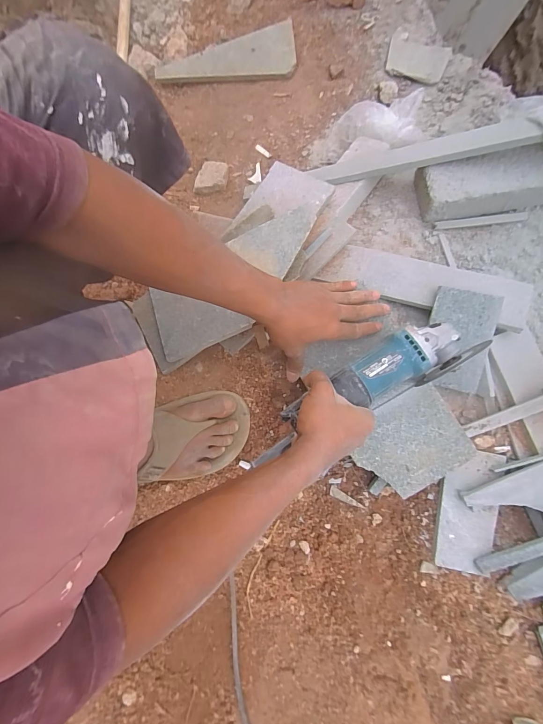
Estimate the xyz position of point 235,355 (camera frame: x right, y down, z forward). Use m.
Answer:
(-0.060, -0.011, 0.571)

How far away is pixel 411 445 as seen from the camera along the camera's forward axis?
0.48 metres

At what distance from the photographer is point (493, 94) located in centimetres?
66.1

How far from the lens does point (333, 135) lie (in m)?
0.66

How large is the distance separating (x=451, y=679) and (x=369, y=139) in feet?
2.91

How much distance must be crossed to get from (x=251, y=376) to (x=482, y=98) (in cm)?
71.1

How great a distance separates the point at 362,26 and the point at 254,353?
0.76 meters

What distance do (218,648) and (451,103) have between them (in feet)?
3.48

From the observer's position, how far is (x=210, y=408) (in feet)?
1.67

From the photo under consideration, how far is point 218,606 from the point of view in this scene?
518 millimetres

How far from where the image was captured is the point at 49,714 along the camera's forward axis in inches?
8.02

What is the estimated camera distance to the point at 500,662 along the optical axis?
19.82 inches

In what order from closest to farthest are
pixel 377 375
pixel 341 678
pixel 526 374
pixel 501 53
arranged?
pixel 377 375, pixel 341 678, pixel 526 374, pixel 501 53

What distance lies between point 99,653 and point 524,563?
1.786 ft

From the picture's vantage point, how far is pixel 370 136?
0.63 m

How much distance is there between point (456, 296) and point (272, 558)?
0.49 m

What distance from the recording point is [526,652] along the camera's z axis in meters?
0.50

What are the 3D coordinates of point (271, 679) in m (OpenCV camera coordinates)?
(0.000, 0.452, 0.485)

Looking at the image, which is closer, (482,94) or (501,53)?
(482,94)

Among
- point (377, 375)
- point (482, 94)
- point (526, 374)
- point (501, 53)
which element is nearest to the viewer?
point (377, 375)

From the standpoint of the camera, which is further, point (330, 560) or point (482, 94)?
point (482, 94)

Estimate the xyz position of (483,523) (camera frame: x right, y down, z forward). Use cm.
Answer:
(32.3, 24.6, 52.0)
